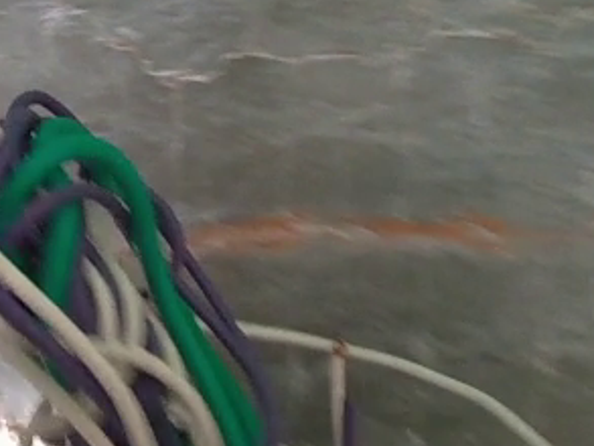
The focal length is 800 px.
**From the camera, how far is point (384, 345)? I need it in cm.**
The camera is 13.6 cm from point (384, 345).

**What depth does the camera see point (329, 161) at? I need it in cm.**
Its depth is about 13.6 cm.

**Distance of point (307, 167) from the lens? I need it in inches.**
Looks like 5.4 in.

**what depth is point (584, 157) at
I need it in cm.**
It's roughly 13.1 cm from the lens.

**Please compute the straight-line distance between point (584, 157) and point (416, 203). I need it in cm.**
Estimated: 2.6 cm.

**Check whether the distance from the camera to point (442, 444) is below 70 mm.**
no

